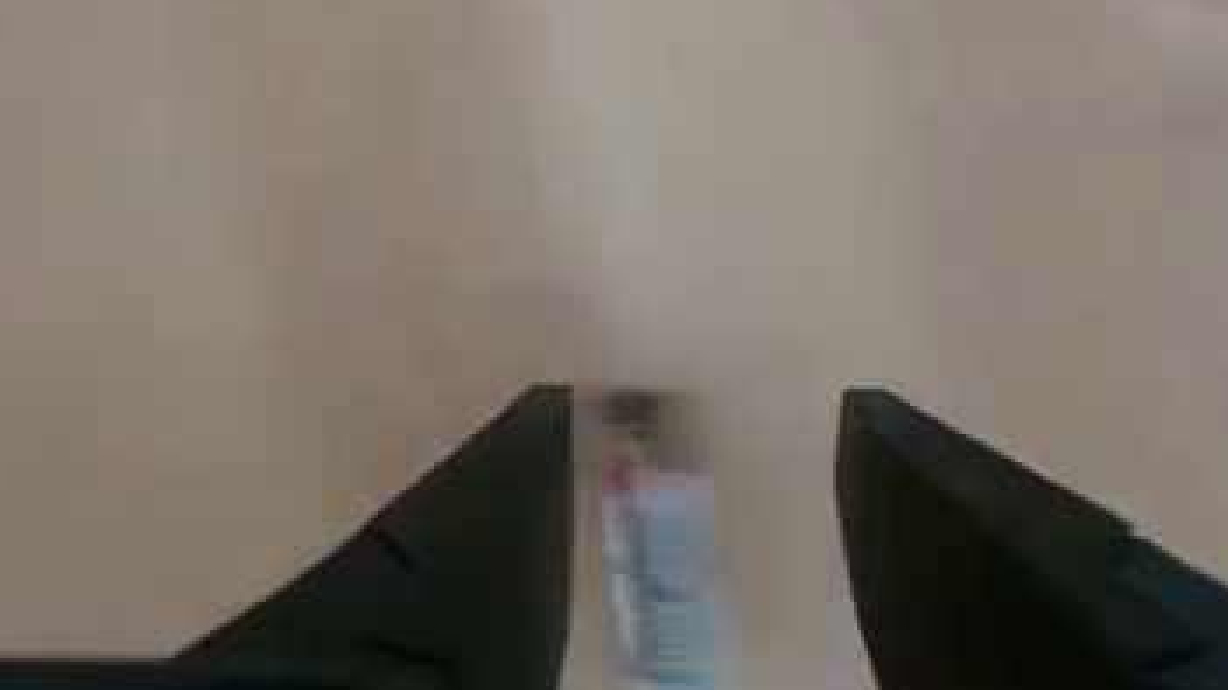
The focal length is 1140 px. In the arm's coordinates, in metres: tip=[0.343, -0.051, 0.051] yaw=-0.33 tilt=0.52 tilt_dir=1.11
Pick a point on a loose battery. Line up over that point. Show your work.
Loose battery: at (659, 586)
Spot straight below the gripper: (655, 419)
Offset right in the image ~ 0.001 m
Offset up in the image ~ -0.024 m
Image right, in the arm's axes = (cos(yaw), sin(yaw)) = (cos(-0.33), sin(-0.33)) = (0.946, -0.324)
Image up, in the arm's axes = (-sin(yaw), cos(yaw)) = (0.324, 0.946)
Move = offset right * image right + offset up * image up = 0.001 * (0.946, -0.324) + (-0.024) * (0.324, 0.946) = (-0.007, -0.023) m
Target = tip + move = (0.343, -0.051) + (-0.007, -0.023) = (0.336, -0.074) m
Length of the move = sqrt((-0.007)**2 + (-0.023)**2) = 0.024 m
Already lined up (within 0.02 m)? 0.024 >= 0.02, so no
